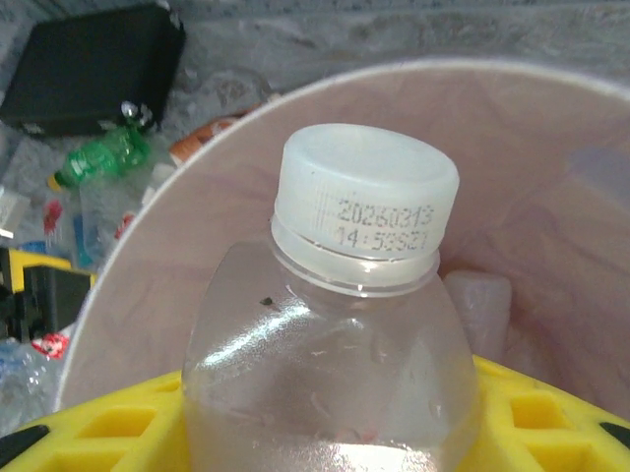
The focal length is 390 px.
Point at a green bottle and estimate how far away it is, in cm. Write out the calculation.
Pixel: (108, 156)
Edges: (51, 187), (143, 139)
Apparent size = sqrt((143 - 51)**2 + (187 - 139)**2) = 104 px
True size ~ 16.2 cm
Distance = focal length * true size / apparent size = 390 * 16.2 / 104 = 60.8 cm
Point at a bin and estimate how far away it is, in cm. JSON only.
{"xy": [510, 112], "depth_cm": 14.1}
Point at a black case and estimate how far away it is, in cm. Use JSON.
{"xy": [96, 71], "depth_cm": 59.1}
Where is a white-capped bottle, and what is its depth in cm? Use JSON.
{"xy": [329, 361], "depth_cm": 6.7}
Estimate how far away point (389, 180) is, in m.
0.07
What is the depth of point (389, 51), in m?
0.51
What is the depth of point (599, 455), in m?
0.05
